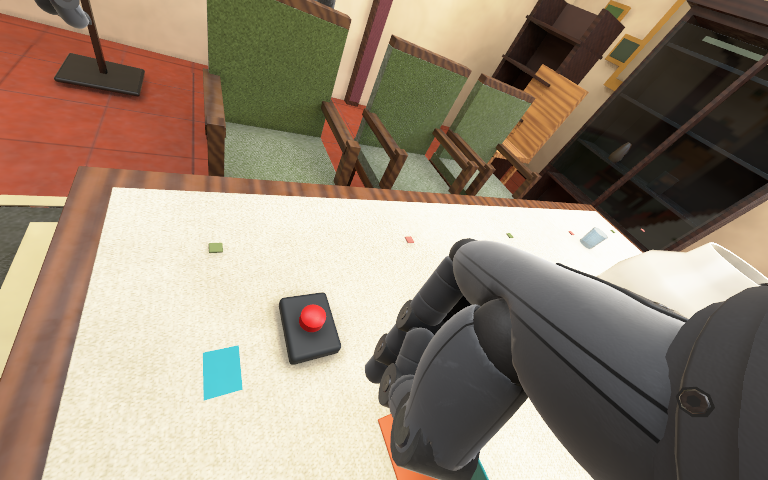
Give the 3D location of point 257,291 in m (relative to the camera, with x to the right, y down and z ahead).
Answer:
(-0.239, 0.097, 0.525)

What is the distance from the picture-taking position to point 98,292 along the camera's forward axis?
426mm

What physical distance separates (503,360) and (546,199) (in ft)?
12.56

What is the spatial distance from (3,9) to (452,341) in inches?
144.51

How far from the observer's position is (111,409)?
34.9 centimetres

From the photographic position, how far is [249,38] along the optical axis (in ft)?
3.59

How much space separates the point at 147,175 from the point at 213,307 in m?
0.37

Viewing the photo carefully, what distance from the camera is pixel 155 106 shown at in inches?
76.46

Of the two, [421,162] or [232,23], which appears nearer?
[232,23]

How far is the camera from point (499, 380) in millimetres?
75

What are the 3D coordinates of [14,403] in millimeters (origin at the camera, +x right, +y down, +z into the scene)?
(-435, 192, 327)

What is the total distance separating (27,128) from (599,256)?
2906 mm

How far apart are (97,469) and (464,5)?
4.12m

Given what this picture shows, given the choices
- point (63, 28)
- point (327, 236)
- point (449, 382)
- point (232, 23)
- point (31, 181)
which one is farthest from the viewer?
point (63, 28)

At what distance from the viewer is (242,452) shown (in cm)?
36.9

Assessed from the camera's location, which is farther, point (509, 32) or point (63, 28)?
point (509, 32)

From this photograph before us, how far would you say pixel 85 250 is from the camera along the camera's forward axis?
18.30 inches

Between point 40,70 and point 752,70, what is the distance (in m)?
4.57

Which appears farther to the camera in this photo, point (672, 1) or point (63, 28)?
point (672, 1)

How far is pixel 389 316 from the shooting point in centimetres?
60.4

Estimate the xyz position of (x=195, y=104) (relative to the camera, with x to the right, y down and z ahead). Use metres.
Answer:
(-1.451, -1.043, 2.139)

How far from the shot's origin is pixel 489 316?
8.1cm

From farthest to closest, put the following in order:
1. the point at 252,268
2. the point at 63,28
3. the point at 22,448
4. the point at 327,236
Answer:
the point at 63,28 → the point at 327,236 → the point at 252,268 → the point at 22,448
